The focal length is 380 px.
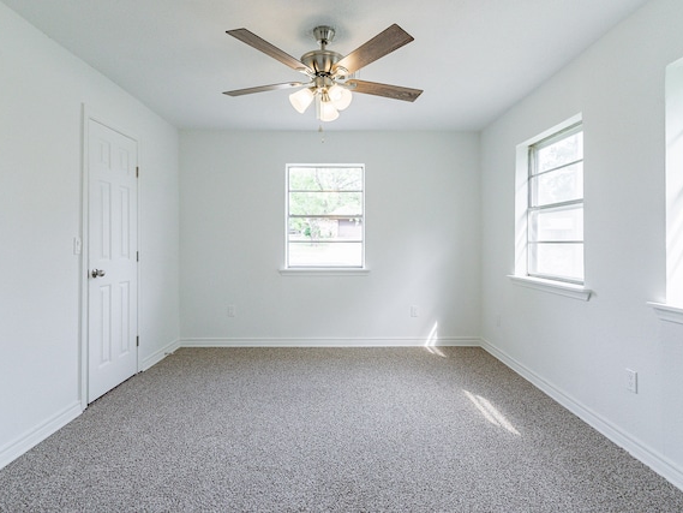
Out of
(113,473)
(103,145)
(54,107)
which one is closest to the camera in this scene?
(113,473)

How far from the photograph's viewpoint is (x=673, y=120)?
1.98 metres

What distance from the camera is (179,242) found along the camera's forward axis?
14.0ft

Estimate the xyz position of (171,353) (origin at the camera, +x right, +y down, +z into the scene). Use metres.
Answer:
(-1.82, 1.04, 4.01)

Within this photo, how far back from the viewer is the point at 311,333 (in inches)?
172

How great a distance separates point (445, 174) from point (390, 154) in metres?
0.67

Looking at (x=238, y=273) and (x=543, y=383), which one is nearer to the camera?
(x=543, y=383)

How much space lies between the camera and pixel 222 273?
4307 millimetres

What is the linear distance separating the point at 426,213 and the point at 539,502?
3.10 metres

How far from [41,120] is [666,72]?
11.4ft

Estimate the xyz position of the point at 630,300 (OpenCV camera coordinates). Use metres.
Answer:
(1.63, 0.25, 2.20)

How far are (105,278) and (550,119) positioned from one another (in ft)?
12.0

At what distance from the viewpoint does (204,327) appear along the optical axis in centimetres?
431

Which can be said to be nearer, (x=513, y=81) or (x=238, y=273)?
(x=513, y=81)

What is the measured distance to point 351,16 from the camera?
2132 mm

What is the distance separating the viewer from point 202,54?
8.33 ft

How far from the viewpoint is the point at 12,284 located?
204 cm

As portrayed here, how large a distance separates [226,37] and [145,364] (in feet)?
9.48

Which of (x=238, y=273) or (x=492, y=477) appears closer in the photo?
(x=492, y=477)

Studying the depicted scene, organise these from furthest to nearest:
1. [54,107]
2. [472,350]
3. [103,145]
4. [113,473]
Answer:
[472,350], [103,145], [54,107], [113,473]

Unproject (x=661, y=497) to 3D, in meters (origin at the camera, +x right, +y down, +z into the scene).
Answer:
(1.46, 1.10, 1.79)

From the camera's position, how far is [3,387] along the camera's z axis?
1981mm

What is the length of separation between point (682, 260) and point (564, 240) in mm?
1039
